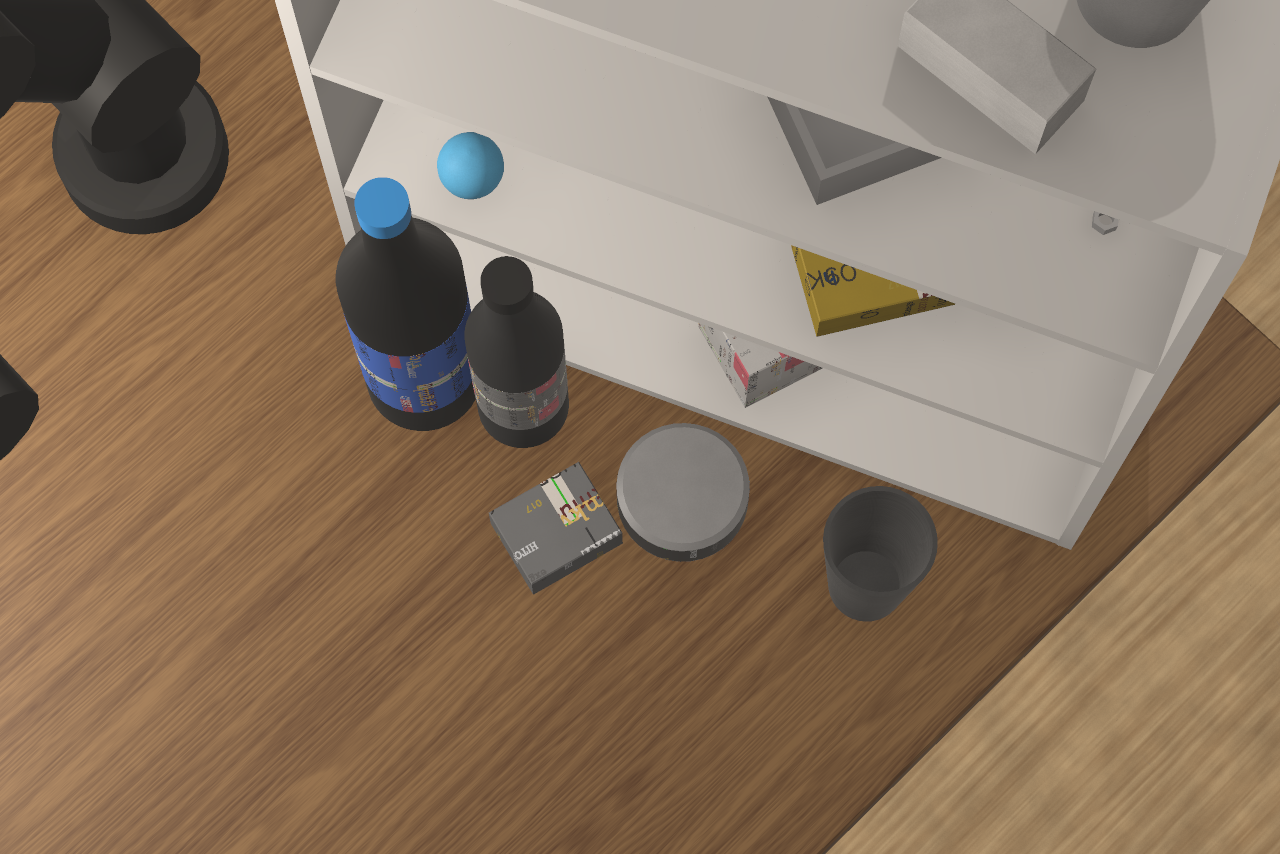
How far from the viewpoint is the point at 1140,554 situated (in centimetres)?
268.1

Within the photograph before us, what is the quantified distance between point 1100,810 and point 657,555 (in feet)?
3.39

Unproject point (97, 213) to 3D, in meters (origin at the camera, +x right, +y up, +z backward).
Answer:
(-0.358, 0.141, -1.764)

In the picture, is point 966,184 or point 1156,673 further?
point 1156,673

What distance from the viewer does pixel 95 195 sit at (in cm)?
176.0

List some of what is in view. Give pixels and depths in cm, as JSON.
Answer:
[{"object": "box", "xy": [556, 528], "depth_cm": 170.0}]

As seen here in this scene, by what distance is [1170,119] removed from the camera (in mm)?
1243

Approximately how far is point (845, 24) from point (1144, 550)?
1.51 m

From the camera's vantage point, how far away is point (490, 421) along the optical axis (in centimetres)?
171.3

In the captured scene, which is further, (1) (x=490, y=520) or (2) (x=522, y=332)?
(1) (x=490, y=520)

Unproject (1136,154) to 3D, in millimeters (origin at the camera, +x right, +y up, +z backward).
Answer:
(230, 126, -1238)

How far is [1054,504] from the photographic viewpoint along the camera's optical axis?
5.653 feet

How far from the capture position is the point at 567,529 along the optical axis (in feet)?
5.58

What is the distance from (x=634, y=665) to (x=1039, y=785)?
1.01 m

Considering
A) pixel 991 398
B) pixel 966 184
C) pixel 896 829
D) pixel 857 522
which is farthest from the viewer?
pixel 896 829

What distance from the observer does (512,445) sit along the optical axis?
174.2 centimetres

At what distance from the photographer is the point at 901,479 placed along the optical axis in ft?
5.67

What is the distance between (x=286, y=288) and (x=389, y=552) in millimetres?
196
